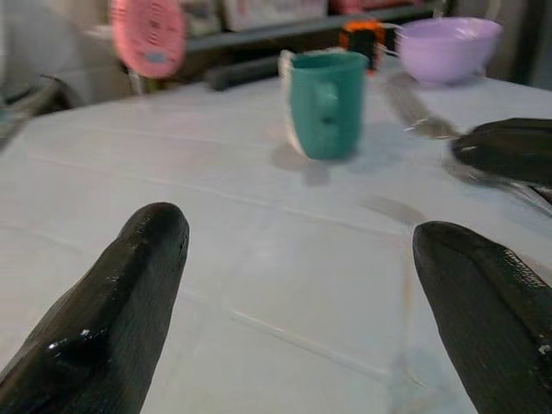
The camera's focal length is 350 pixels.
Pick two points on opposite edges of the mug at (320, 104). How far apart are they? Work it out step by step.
Actual span: about 7.2 cm
Opposite edges: (286, 107), (363, 102)
Span in the image = sqrt((363 - 286)^2 + (107 - 102)^2) = 77 px
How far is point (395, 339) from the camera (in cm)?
17.7
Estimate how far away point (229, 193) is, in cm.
31.8
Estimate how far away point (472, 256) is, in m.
0.075
